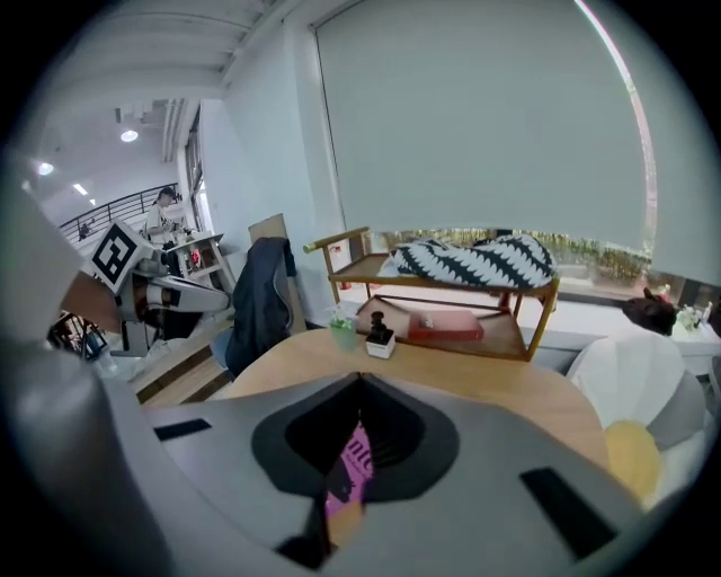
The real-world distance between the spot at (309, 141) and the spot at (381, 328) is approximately forty-one inches.
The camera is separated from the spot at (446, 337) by twenty inches.
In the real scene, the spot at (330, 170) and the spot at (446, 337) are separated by forty-two inches, point to point.
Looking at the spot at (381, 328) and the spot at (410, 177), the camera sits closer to the spot at (381, 328).
